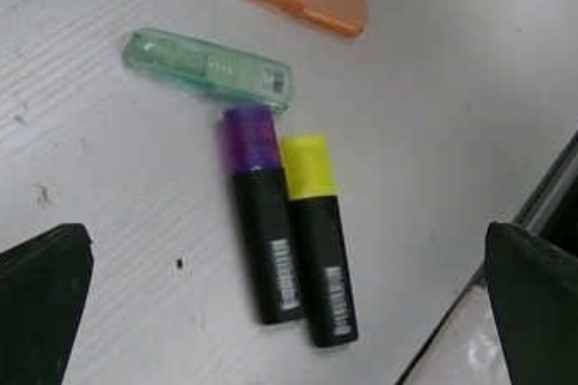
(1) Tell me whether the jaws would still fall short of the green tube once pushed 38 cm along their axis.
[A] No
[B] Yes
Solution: [A]
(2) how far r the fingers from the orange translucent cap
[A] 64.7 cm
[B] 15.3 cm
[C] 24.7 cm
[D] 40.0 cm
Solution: [C]
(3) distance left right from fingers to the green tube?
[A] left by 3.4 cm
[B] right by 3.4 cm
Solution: [A]
